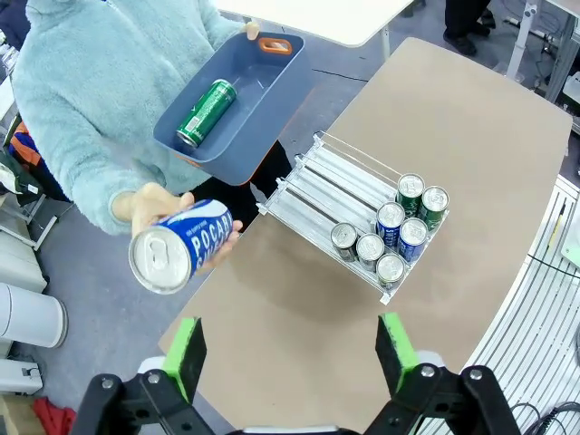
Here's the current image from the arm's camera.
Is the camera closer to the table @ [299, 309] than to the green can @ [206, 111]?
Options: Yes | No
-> No
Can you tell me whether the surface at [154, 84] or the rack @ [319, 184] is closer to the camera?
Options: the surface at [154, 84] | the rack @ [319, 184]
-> the surface at [154, 84]
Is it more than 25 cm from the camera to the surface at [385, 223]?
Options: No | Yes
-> Yes
